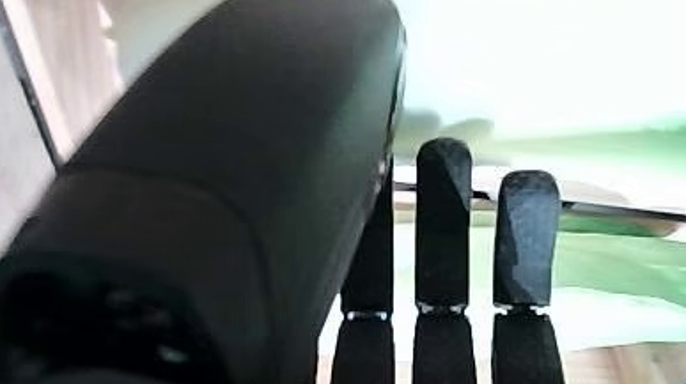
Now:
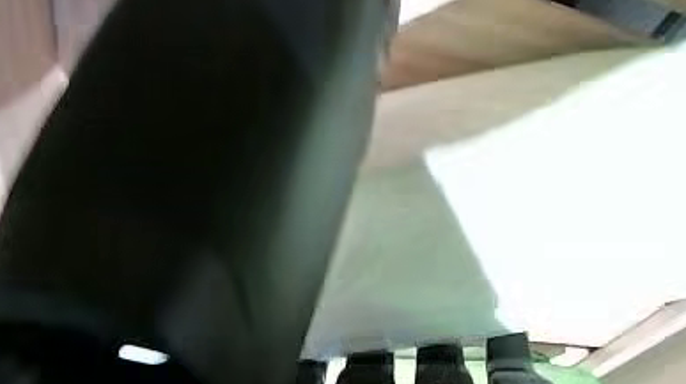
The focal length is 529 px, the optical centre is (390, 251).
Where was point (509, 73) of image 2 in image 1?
out of view
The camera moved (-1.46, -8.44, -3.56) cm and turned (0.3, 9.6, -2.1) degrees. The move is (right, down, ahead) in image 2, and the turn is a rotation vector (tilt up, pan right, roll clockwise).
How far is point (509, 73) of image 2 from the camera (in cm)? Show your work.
Match in image 1: out of view, so can't triangulate
Estimated depth ≈ 16.6 cm
